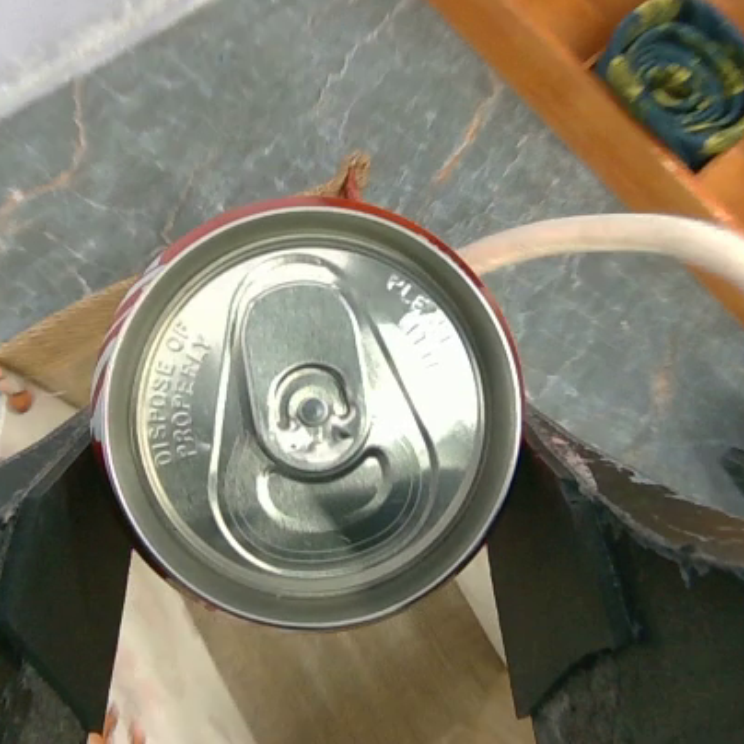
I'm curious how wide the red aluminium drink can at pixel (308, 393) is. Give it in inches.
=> 2.2
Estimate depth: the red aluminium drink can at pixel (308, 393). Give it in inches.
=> 3.7
